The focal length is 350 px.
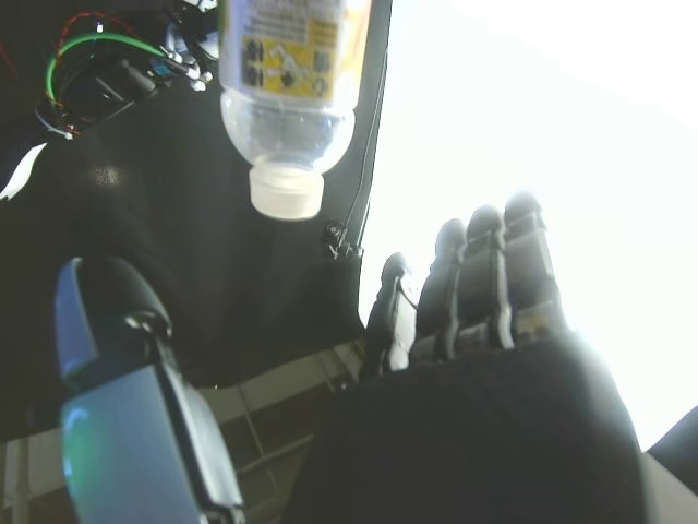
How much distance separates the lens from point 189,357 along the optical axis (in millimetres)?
859

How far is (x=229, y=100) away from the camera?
14.6cm

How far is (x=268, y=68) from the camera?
5.13 inches

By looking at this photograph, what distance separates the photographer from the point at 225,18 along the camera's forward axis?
12.8 cm

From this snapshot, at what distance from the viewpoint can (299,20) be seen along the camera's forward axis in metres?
0.123

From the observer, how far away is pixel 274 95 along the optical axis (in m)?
0.136

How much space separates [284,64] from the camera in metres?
0.130
